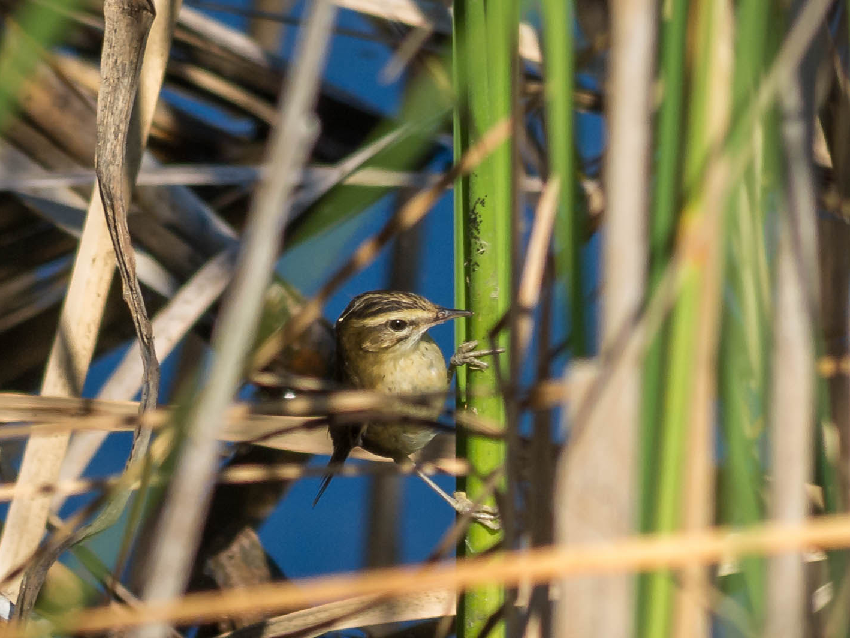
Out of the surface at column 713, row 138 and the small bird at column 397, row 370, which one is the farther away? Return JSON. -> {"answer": "small bird at column 397, row 370"}
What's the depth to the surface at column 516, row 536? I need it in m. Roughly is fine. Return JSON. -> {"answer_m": 0.31}
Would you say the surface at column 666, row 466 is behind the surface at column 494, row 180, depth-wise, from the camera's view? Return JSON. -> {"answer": false}
